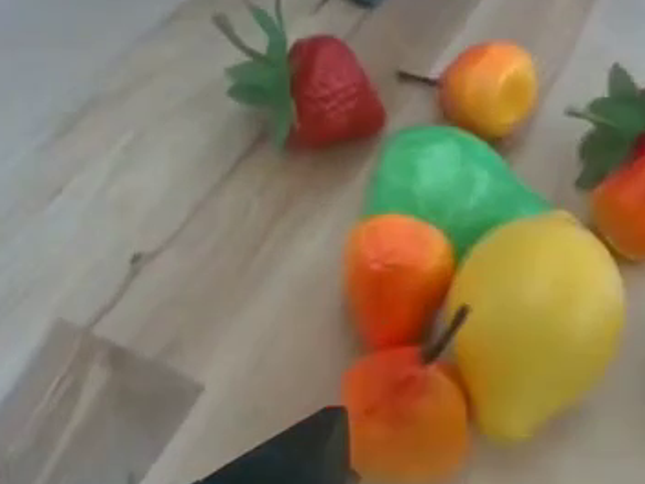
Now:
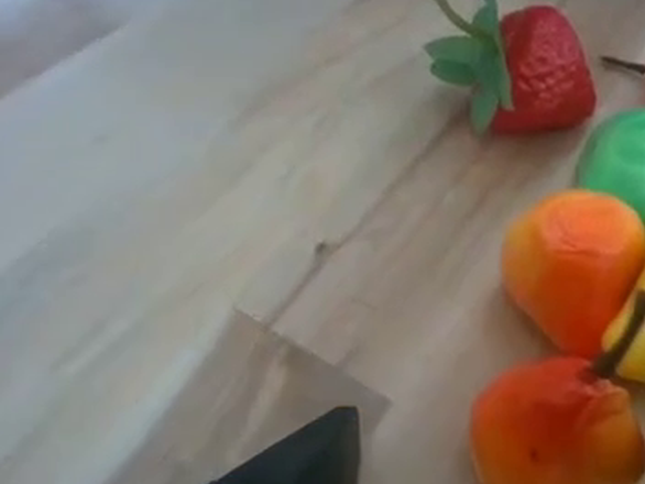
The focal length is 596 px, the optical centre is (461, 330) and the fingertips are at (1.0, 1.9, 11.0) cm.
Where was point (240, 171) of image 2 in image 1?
[53, 190]
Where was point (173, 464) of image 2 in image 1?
[0, 464]
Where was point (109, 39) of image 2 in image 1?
out of view
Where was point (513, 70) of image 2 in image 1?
[298, 95]
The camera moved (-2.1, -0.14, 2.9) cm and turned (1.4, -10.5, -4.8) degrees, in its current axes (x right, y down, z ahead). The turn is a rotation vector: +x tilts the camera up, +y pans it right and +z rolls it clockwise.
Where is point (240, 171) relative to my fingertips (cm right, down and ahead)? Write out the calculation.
Match in image 1: (53, 190)
Lens distortion: small, but the shift is too small to rely on once the turn is undone
Depth by eye ≈ 14.7 cm
Right of the camera = (x - centre x) × depth / focal length = (240 - 461) × 14.7 / 596 = -5.5 cm
Down from the camera = (y - centre y) × depth / focal length = (171 - 330) × 14.7 / 596 = -3.9 cm
From the fingertips = (right, down, depth) - fingertips = (-5.5, -3.9, 14.7) - (1.0, 1.9, 11.0) = (-6.5, -5.8, 3.7) cm
Would closing now pinch that exact spot? no
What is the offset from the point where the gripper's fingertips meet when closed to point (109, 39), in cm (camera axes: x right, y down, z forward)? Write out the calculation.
Match in image 1: out of view, so can't triangulate
Depth by eye ≈ 16.6 cm
Right of the camera ≈ -10.0 cm
Down from the camera ≈ -8.2 cm
From the fingertips = (right, down, depth) - fingertips = (-10.0, -8.2, 16.6) - (1.0, 1.9, 11.0) = (-11.0, -10.1, 5.6) cm
Would closing now pinch that exact spot? no
